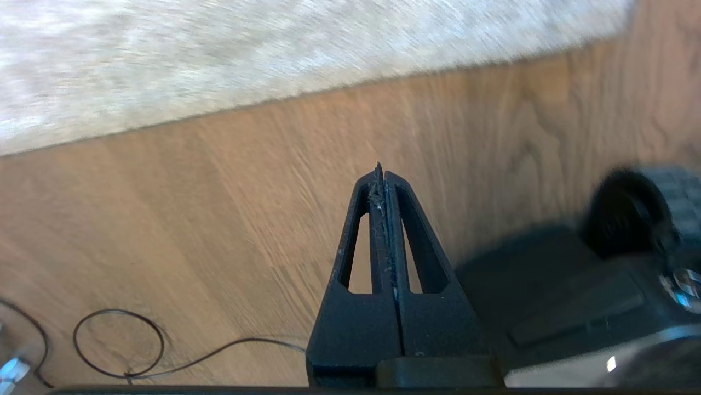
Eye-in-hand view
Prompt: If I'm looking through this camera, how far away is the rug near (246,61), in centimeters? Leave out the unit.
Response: 38.4

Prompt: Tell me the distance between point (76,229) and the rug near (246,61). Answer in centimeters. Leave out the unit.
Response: 42.7

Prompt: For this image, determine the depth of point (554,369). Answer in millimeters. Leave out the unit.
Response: 327

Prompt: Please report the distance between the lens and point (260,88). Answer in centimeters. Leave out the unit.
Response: 40.4

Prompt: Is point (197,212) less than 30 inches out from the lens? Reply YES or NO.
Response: YES

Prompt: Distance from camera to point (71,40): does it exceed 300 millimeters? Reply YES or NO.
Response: YES

